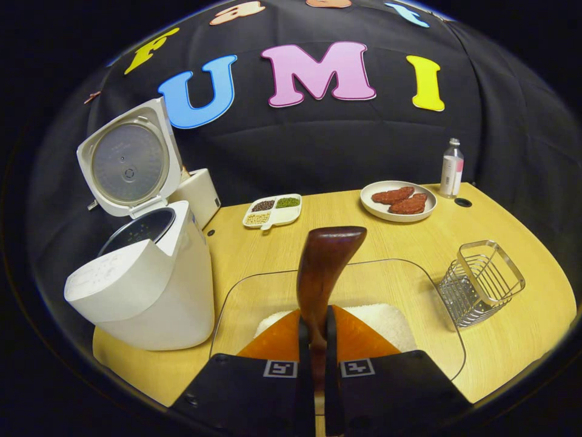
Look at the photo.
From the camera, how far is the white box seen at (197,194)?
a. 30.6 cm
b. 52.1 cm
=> b
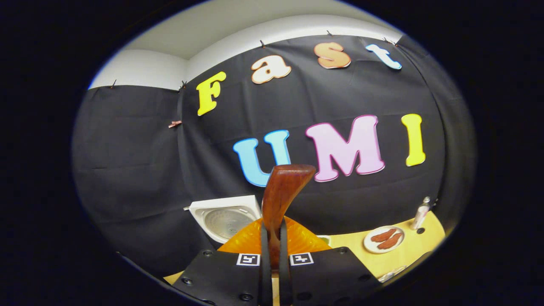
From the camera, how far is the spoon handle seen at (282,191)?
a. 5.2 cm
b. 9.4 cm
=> b
